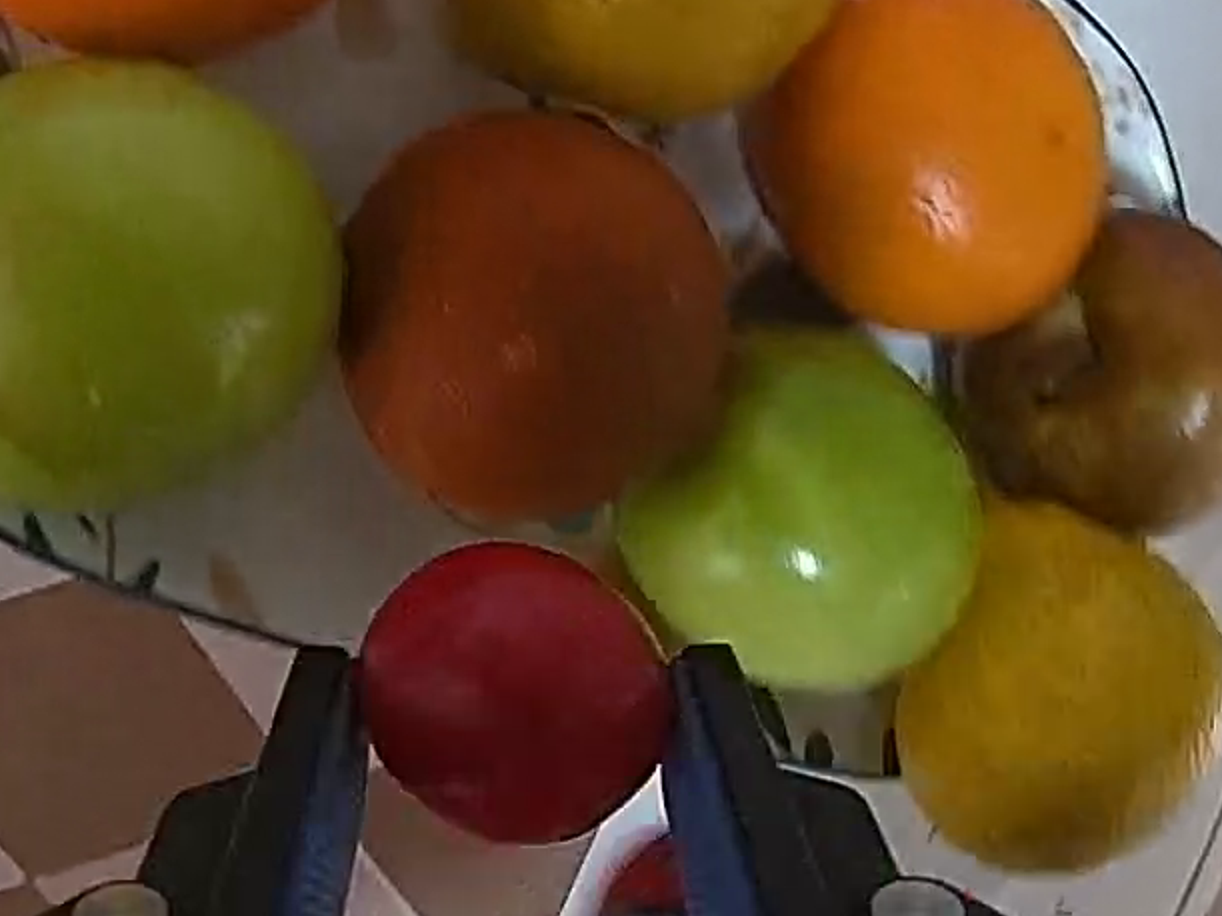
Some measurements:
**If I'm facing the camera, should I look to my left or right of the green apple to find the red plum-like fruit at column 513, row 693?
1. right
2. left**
1. right

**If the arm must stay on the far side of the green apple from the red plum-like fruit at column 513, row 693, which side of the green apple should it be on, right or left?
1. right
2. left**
1. right

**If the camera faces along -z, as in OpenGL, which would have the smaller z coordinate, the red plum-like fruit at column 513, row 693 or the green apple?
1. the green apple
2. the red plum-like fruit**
1. the green apple

